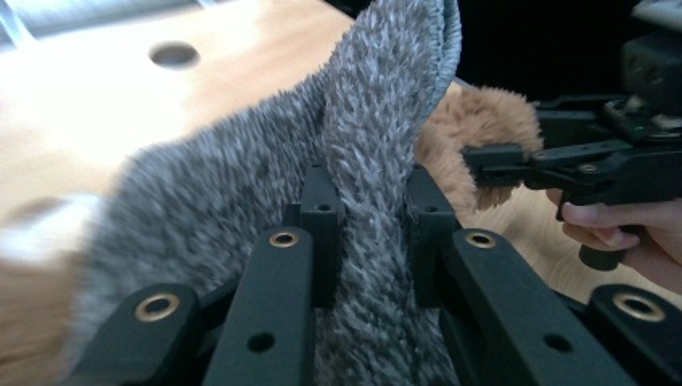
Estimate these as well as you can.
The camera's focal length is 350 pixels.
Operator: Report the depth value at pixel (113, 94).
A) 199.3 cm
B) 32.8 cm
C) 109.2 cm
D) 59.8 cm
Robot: B)
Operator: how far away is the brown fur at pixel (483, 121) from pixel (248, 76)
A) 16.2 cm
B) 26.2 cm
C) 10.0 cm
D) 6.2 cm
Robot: B)
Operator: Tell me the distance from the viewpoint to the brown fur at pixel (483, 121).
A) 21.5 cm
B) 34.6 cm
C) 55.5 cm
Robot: A)
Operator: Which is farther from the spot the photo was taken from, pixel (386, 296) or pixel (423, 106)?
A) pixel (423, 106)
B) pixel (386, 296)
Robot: A)
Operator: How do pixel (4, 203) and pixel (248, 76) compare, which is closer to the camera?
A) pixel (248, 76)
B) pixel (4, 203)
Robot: B)
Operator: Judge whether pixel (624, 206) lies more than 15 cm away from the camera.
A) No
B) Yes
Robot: B)
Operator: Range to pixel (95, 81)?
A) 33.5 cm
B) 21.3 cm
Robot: A)
